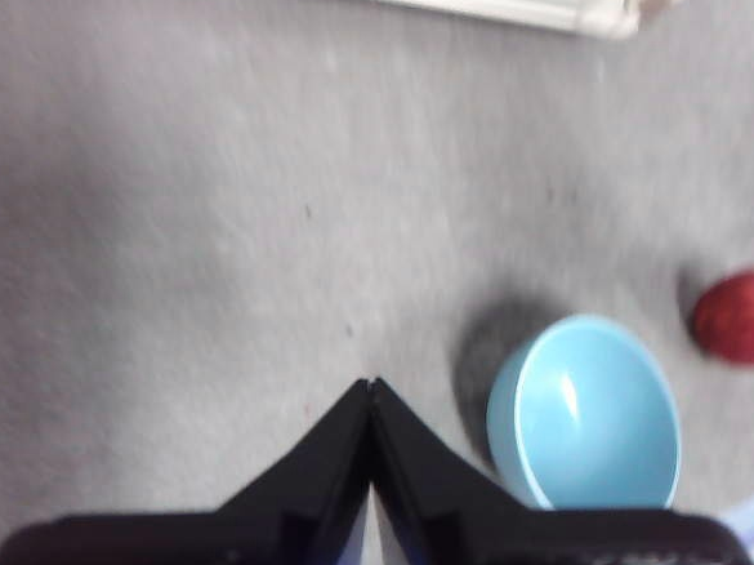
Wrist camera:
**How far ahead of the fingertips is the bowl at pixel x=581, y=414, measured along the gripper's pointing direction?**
21.7 cm

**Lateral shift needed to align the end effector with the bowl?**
right 13.5 cm

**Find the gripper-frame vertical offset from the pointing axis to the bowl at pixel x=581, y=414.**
down 14.2 cm

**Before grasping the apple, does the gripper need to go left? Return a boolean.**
false

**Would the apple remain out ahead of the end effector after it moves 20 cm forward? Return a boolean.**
true

